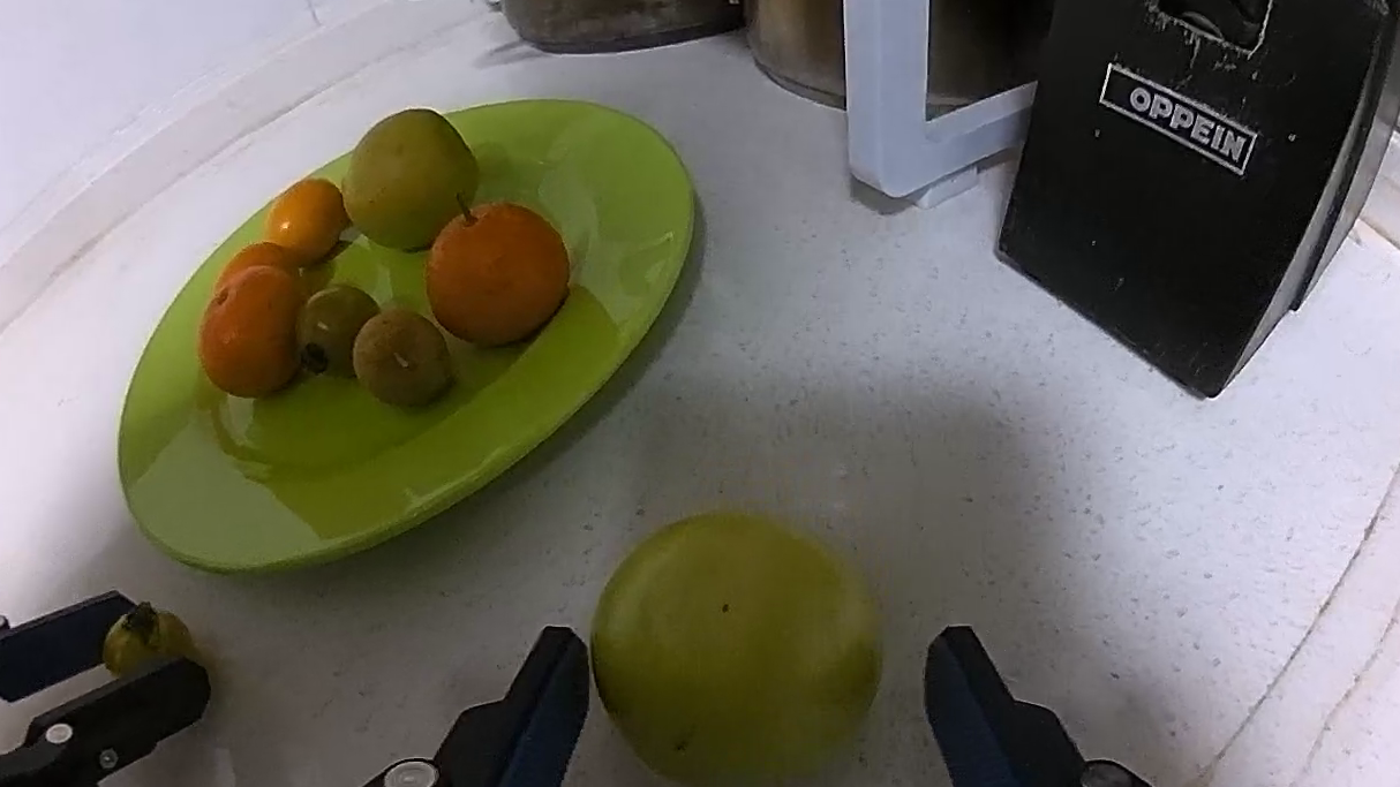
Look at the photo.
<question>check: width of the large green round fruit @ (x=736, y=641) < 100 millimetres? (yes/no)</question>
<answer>Yes.</answer>
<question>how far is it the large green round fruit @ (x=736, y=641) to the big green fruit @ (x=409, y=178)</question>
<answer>~188 millimetres.</answer>
